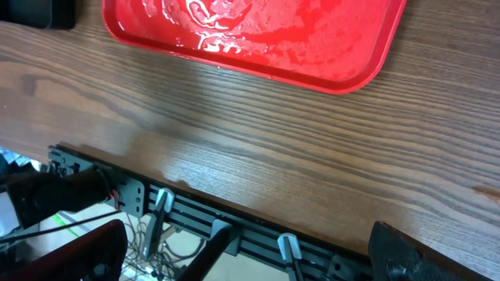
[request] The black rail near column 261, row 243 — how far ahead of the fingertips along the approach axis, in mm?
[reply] around 205 mm
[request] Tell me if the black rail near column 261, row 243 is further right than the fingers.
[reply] yes
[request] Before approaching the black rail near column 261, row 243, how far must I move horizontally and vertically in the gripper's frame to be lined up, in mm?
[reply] right 19 mm, down 224 mm
